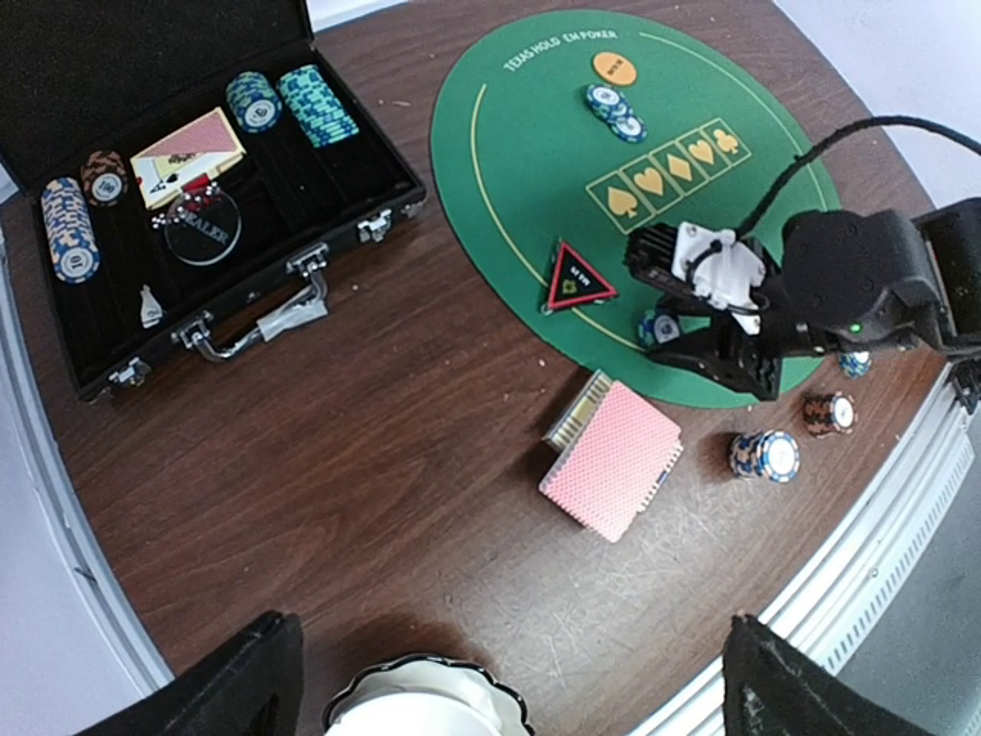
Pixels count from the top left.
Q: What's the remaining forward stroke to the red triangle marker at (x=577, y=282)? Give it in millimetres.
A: 334mm.
